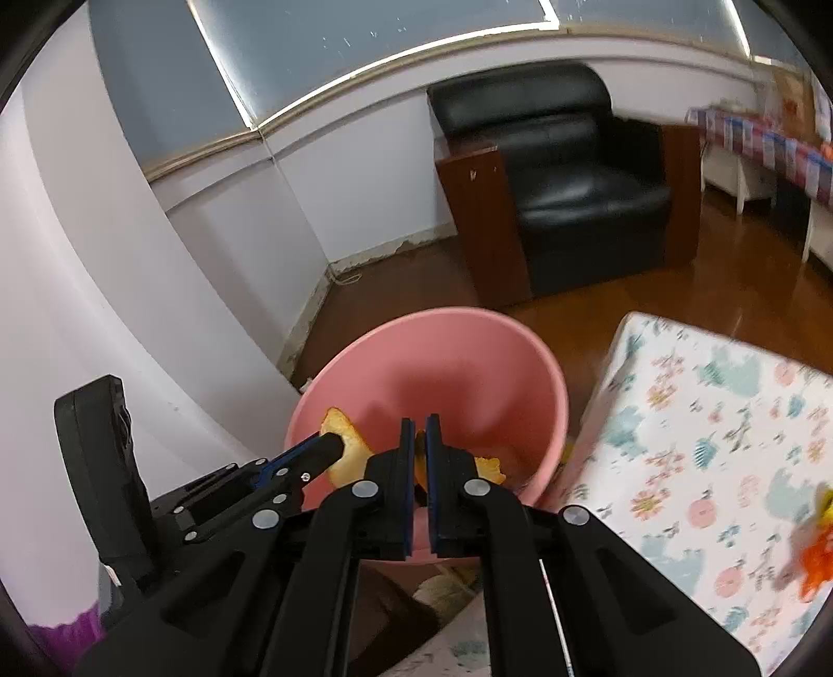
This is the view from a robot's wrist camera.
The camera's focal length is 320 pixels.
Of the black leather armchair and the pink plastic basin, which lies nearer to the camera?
The pink plastic basin.
